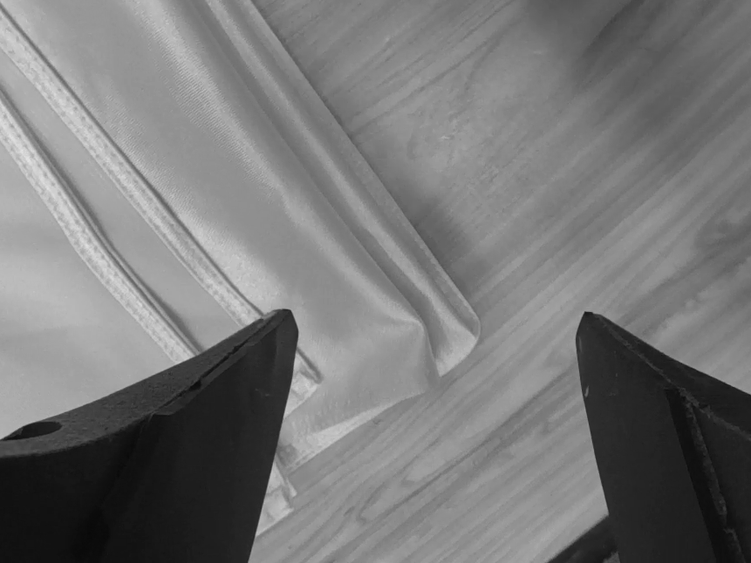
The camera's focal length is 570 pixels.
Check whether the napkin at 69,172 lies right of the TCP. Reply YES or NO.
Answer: NO
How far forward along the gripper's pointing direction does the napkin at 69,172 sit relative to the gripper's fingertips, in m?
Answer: 0.061 m
